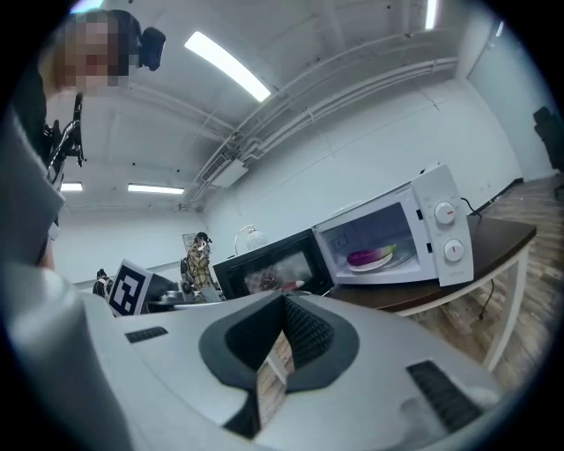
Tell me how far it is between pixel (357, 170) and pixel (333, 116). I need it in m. About 1.20 m apart.
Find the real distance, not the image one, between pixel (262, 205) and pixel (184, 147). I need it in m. Roughly 2.16 m in a straight line.
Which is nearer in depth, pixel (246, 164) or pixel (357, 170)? Looks like pixel (357, 170).
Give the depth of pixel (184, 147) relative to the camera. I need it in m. Around 2.20 m.
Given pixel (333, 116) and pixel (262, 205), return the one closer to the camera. Pretty sure it's pixel (333, 116).
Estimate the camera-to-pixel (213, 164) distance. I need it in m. Approximately 2.54 m.
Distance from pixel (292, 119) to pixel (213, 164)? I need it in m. They're about 1.83 m apart.
